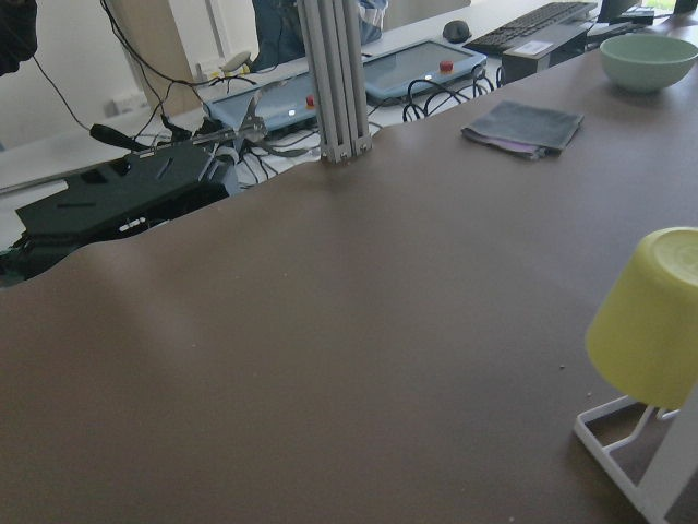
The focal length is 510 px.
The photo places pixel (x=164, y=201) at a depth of 621 millimetres.
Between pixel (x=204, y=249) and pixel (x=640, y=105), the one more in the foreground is pixel (x=204, y=249).
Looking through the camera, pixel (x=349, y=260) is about 521 millimetres away.
